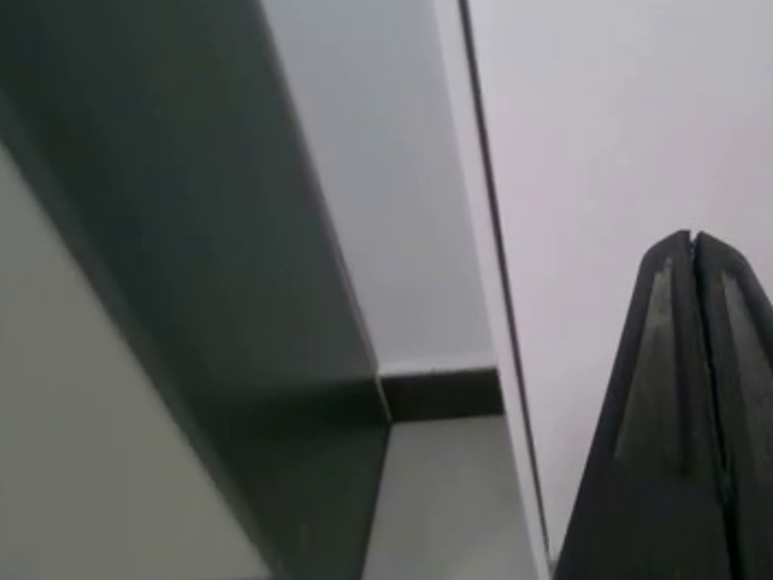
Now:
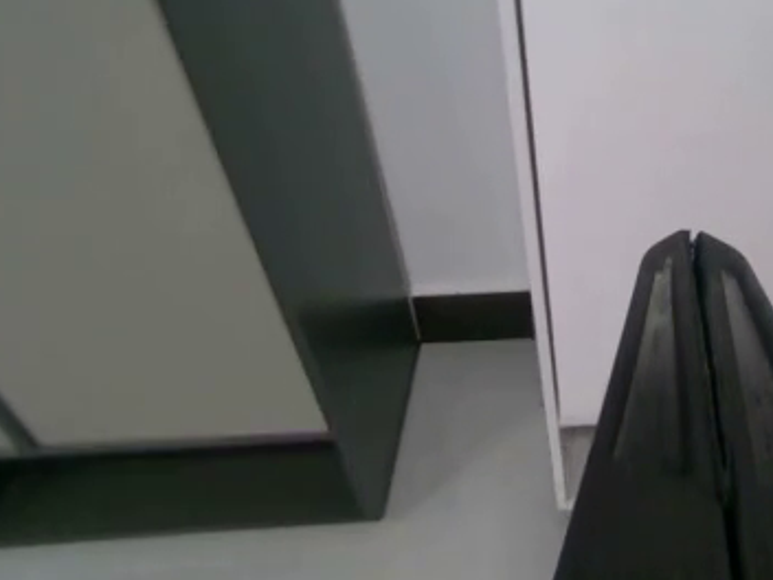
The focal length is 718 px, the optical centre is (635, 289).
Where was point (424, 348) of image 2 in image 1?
[396, 428]
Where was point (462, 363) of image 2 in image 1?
[440, 448]
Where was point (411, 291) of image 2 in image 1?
[378, 370]
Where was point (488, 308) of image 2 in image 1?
[469, 385]
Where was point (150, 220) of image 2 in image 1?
[25, 361]
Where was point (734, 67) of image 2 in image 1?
[762, 166]
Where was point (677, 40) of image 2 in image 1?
[690, 136]
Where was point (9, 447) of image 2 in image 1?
out of view
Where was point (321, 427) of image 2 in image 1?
[266, 568]
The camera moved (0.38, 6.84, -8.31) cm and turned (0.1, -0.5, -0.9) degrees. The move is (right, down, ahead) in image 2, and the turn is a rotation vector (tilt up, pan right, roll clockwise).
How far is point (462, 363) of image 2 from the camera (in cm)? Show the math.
Match in image 1: (440, 448)
Lens distortion: small
With the camera's turn undone = (440, 448) rotated by (-0.1, 0.5, 0.9) degrees = (444, 446)
Shift in y = 446 - 363 = 83 px
Pixels from centre = 446 - 289 = 157 px
Depth = (focal length * move down - pixels from centre * move ahead) / shift = (718 * 6.84 - 157 * (-8.31)) / 83 = (4911.12 - (-1304.67)) / 83 = 6215.79 / 83 = 74.9 cm
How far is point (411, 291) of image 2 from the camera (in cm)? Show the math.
Match in image 1: (378, 370)
Lens distortion: small
With the camera's turn undone = (378, 370) rotated by (-0.1, 0.5, 0.9) degrees = (384, 367)
Shift in y = 367 - 291 = 76 px
Pixels from centre = 367 - 289 = 78 px
Depth = (focal length * move down - pixels from centre * move ahead) / shift = (718 * 6.84 - 78 * (-8.31)) / 76 = (4911.12 - (-648.18)) / 76 = 5559.3 / 76 = 73.1 cm
